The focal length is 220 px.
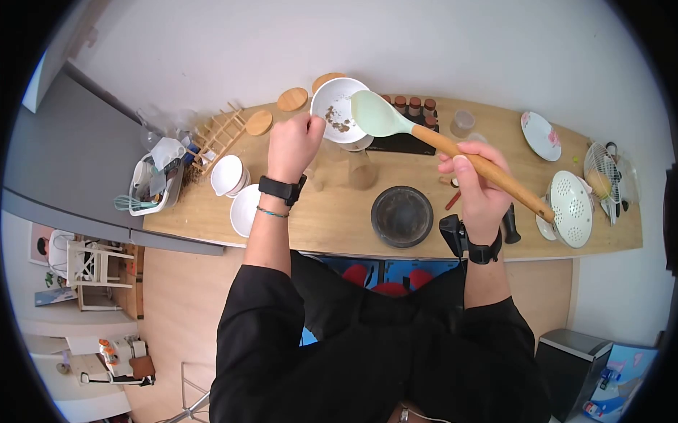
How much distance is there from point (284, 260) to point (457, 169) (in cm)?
28.1

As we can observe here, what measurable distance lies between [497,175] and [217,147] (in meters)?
0.887

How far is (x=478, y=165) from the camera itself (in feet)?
0.591

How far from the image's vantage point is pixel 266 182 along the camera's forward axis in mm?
314

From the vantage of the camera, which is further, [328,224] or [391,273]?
[391,273]

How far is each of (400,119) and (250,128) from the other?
0.478 metres

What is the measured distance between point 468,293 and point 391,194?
27.1cm

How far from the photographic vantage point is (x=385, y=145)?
596 millimetres

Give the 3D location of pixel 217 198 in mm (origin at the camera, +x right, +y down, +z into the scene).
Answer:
(-423, -48, 694)

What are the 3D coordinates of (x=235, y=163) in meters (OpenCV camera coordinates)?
(-0.292, -0.138, 0.572)

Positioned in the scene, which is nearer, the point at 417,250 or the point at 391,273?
the point at 417,250

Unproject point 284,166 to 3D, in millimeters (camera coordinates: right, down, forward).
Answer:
(-77, -65, 308)

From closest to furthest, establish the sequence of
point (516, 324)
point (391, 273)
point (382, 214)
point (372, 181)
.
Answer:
1. point (516, 324)
2. point (382, 214)
3. point (372, 181)
4. point (391, 273)

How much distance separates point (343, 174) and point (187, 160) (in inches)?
27.11

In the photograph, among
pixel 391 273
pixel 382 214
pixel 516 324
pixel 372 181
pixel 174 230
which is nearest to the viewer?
pixel 516 324

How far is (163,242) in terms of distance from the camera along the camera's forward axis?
4.179ft

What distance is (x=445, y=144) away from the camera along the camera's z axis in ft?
0.692

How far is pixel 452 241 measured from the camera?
0.939ft

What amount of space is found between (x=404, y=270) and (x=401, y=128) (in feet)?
3.064

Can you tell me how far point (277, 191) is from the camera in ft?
0.995

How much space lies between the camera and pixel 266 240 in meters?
0.314

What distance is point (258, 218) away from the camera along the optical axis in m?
0.322

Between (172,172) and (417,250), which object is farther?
(172,172)
